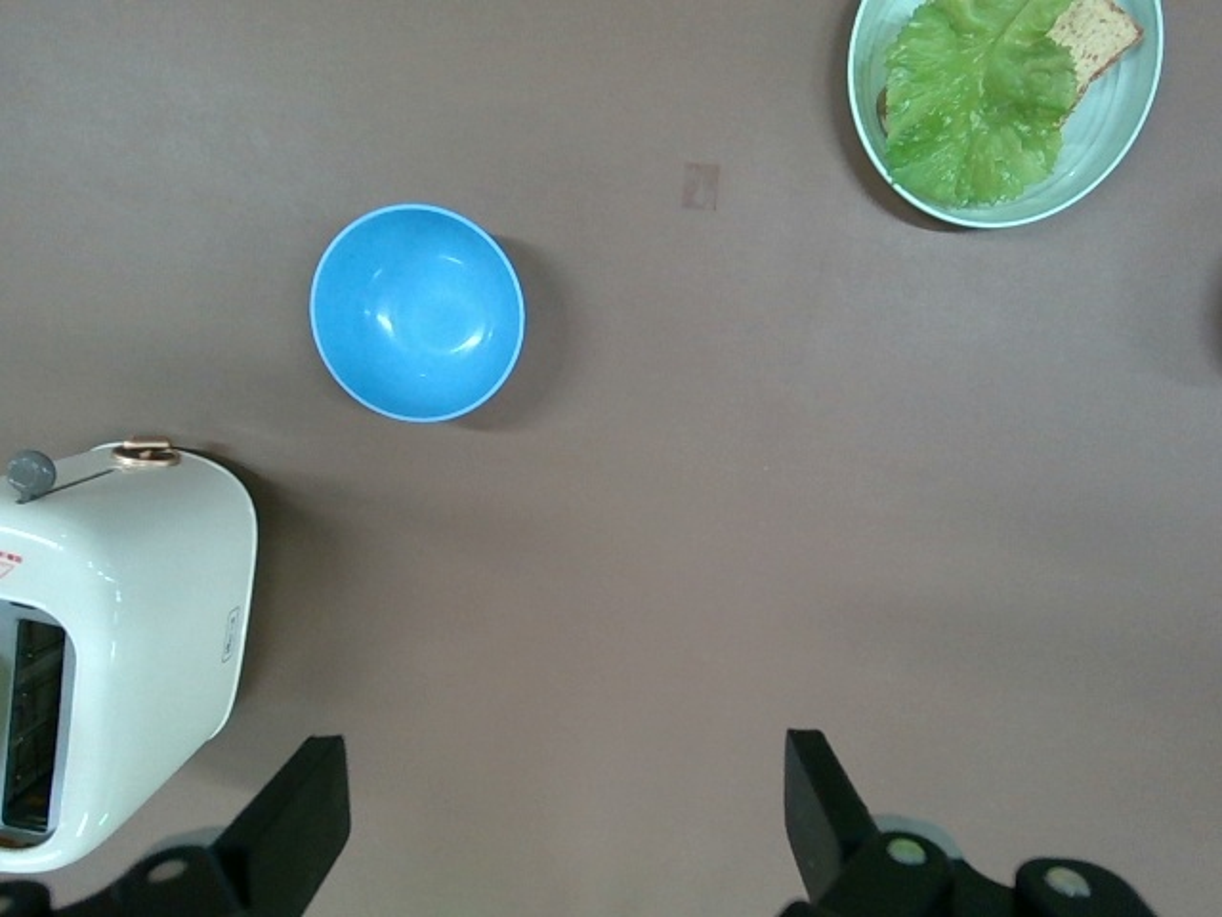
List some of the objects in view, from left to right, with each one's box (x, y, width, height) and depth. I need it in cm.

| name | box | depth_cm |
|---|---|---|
| white toaster | [0, 439, 256, 434] | 40.2 |
| blue bowl | [311, 204, 214, 218] | 51.2 |
| light green bowl | [848, 0, 315, 227] | 48.2 |
| green lettuce leaf | [886, 0, 191, 206] | 46.2 |
| bread slice | [1048, 0, 96, 99] | 45.9 |

